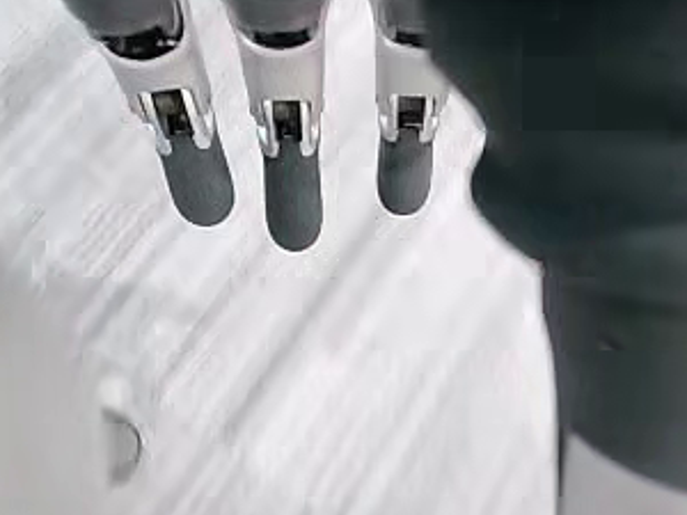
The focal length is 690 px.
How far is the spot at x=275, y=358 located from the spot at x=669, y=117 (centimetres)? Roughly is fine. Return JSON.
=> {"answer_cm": 55}
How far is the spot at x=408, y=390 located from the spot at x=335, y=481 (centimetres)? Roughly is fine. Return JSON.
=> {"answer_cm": 12}
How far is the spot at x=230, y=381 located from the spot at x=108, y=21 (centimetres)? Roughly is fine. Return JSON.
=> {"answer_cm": 48}
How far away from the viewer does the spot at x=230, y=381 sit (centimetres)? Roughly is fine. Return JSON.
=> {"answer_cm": 57}
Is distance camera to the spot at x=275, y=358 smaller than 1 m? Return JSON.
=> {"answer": true}
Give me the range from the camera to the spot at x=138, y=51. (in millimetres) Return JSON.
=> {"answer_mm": 127}
